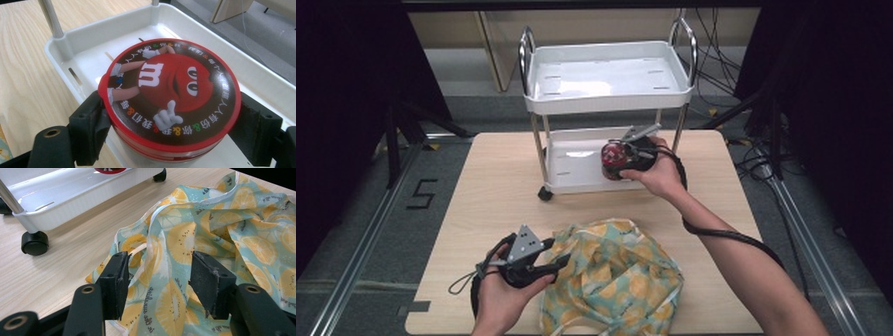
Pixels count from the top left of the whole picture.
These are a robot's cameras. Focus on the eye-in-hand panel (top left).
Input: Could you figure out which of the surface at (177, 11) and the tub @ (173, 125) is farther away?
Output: The surface at (177, 11), by depth.
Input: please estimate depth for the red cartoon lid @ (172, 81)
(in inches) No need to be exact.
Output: I'd say 3 inches.
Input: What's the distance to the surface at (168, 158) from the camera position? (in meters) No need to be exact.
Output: That's 0.07 meters.
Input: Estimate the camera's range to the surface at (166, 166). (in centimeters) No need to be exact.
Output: Maybe 8 centimeters.
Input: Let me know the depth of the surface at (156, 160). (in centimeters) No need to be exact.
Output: I'd estimate 7 centimeters.
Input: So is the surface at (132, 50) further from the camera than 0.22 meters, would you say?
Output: nope
